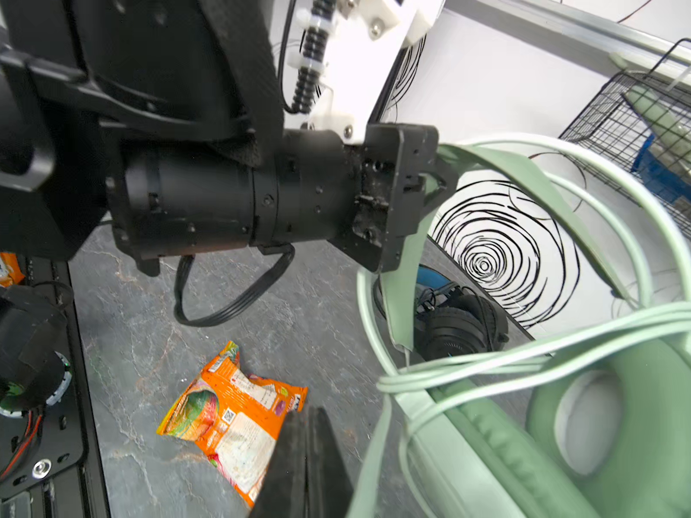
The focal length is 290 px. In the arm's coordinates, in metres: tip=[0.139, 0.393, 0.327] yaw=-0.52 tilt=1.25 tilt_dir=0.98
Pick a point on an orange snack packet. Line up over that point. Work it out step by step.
Orange snack packet: at (231, 417)
Where the gripper would land: below the picture
Offset right in the picture ≈ -0.023 m
Offset up in the picture ≈ 0.079 m
Picture right, in the arm's axes = (cos(yaw), sin(yaw)) = (cos(-0.52), sin(-0.52)) = (0.868, -0.497)
Picture up, in the arm's axes = (-sin(yaw), cos(yaw)) = (0.497, 0.868)
Move = offset right × picture right + offset up × picture up = -0.023 × (0.868, -0.497) + 0.079 × (0.497, 0.868) = (0.019, 0.080) m
New position = tip + move = (0.139, 0.393) + (0.019, 0.080) = (0.158, 0.473) m
Distance to move = √(0.019² + 0.080²) = 0.082 m
Lined up to begin with (within 0.02 m)? 0.082 ≥ 0.02, so no
